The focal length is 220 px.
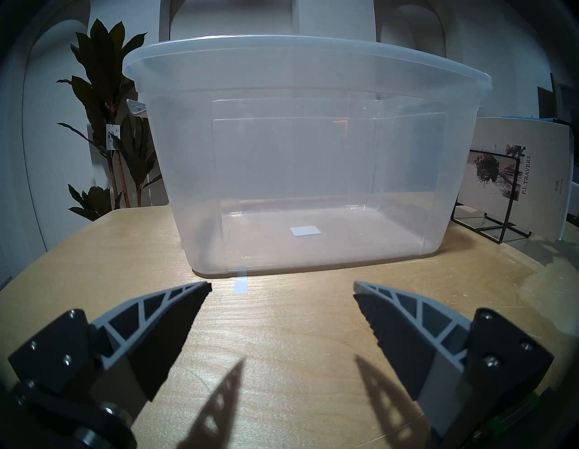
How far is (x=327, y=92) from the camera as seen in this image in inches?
7.19

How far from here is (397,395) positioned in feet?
0.399

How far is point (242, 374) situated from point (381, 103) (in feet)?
0.830

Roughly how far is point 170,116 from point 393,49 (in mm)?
199

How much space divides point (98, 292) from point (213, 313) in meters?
0.148

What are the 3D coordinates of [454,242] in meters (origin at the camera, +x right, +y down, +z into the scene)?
(0.266, 0.030, 0.316)

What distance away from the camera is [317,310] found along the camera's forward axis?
200 millimetres

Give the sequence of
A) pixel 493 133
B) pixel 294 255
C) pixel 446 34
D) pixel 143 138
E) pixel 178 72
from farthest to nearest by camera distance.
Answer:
pixel 446 34
pixel 143 138
pixel 493 133
pixel 294 255
pixel 178 72

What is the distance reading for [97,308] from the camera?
0.644 feet

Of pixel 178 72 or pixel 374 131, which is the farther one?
pixel 374 131

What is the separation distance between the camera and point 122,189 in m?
1.105

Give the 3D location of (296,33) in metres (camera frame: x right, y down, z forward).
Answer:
(0.069, -1.148, 1.182)

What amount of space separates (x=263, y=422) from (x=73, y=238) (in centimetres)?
47.2

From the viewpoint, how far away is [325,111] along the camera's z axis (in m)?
0.191

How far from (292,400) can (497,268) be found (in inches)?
11.83

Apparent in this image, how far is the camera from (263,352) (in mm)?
160

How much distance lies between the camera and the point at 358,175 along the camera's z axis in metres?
0.221

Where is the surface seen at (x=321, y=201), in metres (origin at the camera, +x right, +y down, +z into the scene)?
(0.038, -0.022, 0.229)

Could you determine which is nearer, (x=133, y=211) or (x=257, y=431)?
(x=257, y=431)

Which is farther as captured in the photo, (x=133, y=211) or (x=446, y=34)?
(x=446, y=34)

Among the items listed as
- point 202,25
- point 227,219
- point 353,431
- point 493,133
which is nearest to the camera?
point 353,431

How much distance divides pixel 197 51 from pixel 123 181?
3.851 feet

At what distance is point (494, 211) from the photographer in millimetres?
331
